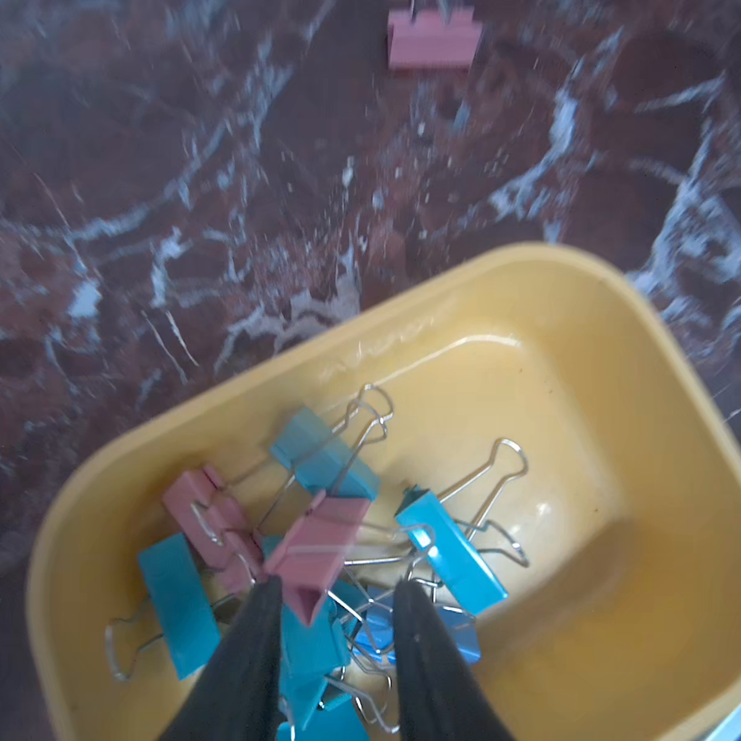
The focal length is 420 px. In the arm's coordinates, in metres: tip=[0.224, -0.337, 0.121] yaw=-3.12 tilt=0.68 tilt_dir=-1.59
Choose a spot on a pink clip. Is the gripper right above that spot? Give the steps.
Pink clip: at (426, 42)
Spot straight below the gripper: (328, 542)
Gap right in the image ≈ 0.056 m
Gap up in the image ≈ 0.253 m
Image right, in the arm's axes = (cos(yaw), sin(yaw)) = (cos(-3.12), sin(-3.12)) = (-1.000, -0.022)
Image up, in the arm's axes = (-sin(yaw), cos(yaw)) = (0.022, -1.000)
Move = gap right × image right + gap up × image up = 0.056 × (-1.000, -0.022) + 0.253 × (0.022, -1.000) = (-0.050, -0.254) m
Target = tip + move = (0.224, -0.337) + (-0.050, -0.254) = (0.174, -0.591) m
Length of the move = √((-0.050)² + (-0.254)²) = 0.259 m
Lined up (within 0.02 m)? 0.259 ≥ 0.02, so no
